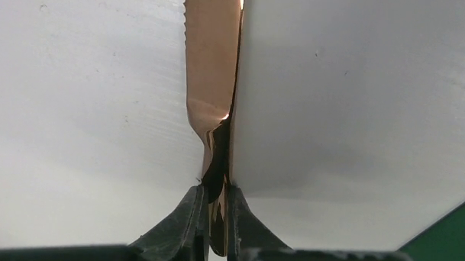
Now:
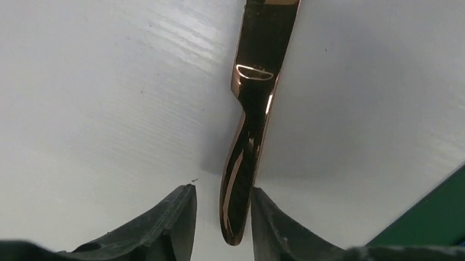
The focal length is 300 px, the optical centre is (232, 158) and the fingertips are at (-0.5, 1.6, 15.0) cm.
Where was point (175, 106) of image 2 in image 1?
[160, 130]
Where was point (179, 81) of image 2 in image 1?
[158, 106]
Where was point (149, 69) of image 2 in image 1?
[128, 98]
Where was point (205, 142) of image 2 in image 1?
[193, 158]
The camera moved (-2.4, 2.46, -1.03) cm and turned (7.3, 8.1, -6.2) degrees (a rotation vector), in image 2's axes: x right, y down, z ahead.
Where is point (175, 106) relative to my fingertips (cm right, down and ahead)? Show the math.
Match in image 1: (160, 130)
Lens distortion: small
Corrected for the turn = (160, 130) rotated by (-7.3, -8.1, 6.2) degrees = (115, 158)
Disparity in x = 115 − 175 = -60 px
Pixels from centre = 115 − 232 = -117 px
Depth = (focal length × move right − pixels from centre × move ahead) ÷ disparity = (300 × (-2.4) − (-117) × (-1.03)) ÷ (-60) = (-720 − 120.51) ÷ (-60) = -840.51 ÷ (-60) = 14.0 cm
Right of the camera = (x − centre x) × depth ÷ focal length = (175 − 232) × 14.0 ÷ 300 = -2.7 cm
Down from the camera = (y − centre y) × depth ÷ focal length = (106 − 158) × 14.0 ÷ 300 = -2.4 cm
From the fingertips = (right, down, depth) − fingertips = (-2.7, -2.4, 14.0) − (-0.5, 1.6, 15.0) = (-2.2, -4.0, -1.0) cm
Between the fingers? no
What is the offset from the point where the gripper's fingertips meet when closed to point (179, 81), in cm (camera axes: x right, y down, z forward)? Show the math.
Match in image 1: (158, 106)
Lens distortion: small
Corrected for the turn = (158, 106) rotated by (-7.3, -8.1, 6.2) degrees = (117, 133)
Disparity in x = 117 − 179 = -62 px
Pixels from centre = 117 − 232 = -115 px
Depth = (focal length × move right − pixels from centre × move ahead) ÷ disparity = (300 × (-2.4) − (-115) × (-1.03)) ÷ (-62) = (-720 − 118.45) ÷ (-62) = -838.45 ÷ (-62) = 13.5 cm
Right of the camera = (x − centre x) × depth ÷ focal length = (179 − 232) × 13.5 ÷ 300 = -2.4 cm
Down from the camera = (y − centre y) × depth ÷ focal length = (81 − 158) × 13.5 ÷ 300 = -3.5 cm
From the fingertips = (right, down, depth) − fingertips = (-2.4, -3.5, 13.5) − (-0.5, 1.6, 15.0) = (-1.9, -5.1, -1.5) cm
Between the fingers? no
